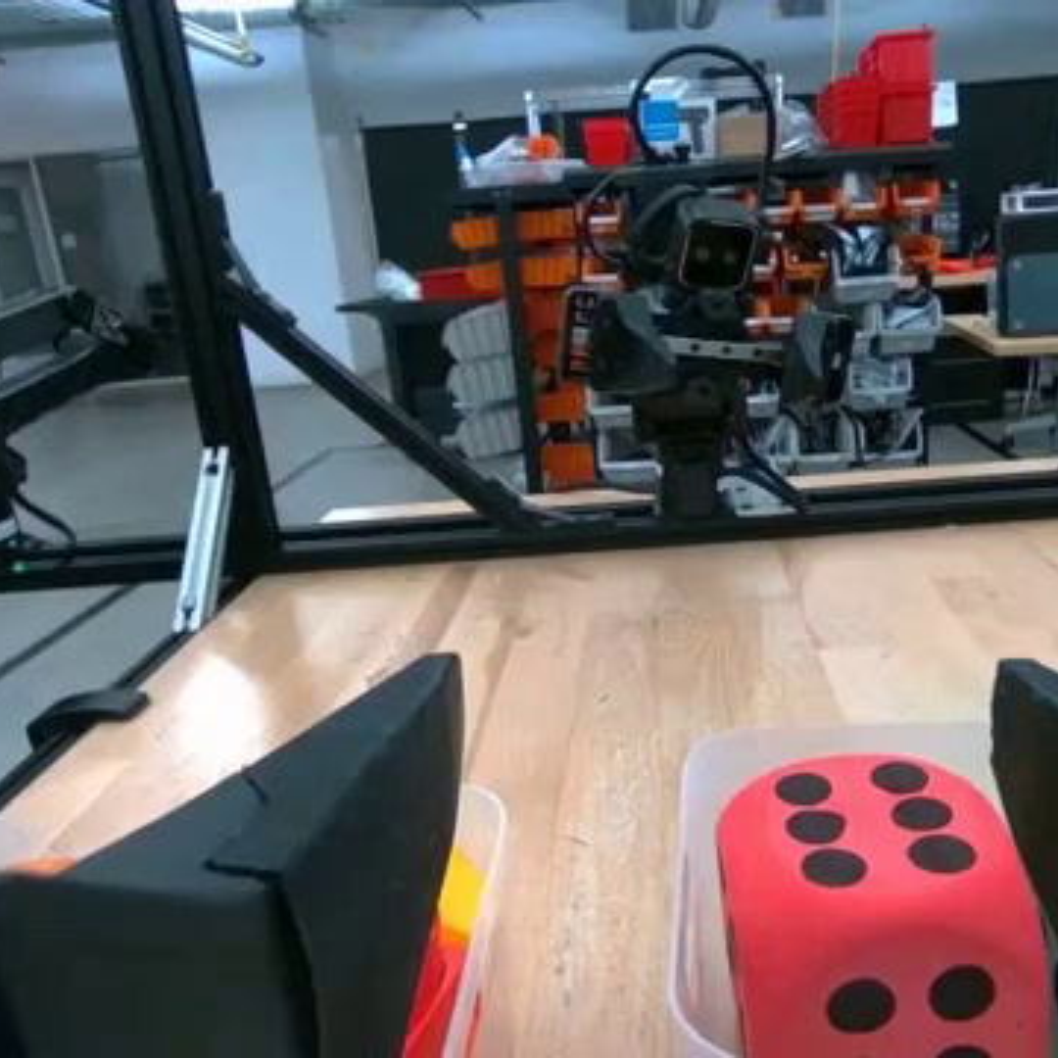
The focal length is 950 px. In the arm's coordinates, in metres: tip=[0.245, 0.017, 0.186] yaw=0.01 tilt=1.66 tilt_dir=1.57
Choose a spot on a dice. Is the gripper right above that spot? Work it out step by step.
Dice: at (877, 894)
Where the gripper would land: below the image
Gap right in the image ≈ 0.039 m
Gap up in the image ≈ 0.102 m
Image right, in the arm's axes = (cos(yaw), sin(yaw)) = (cos(0.01), sin(0.01)) = (1.000, 0.010)
Image up, in the arm's axes = (-sin(yaw), cos(yaw)) = (-0.010, 1.000)
Move = gap right × image right + gap up × image up = 0.039 × (1.000, 0.010) + 0.102 × (-0.010, 1.000) = (0.038, 0.102) m
Goal = tip + move = (0.245, 0.017) + (0.038, 0.102) = (0.283, 0.119) m
Distance to move = √(0.038² + 0.102²) = 0.109 m
Lined up (within 0.02 m)? 0.109 ≥ 0.02, so no
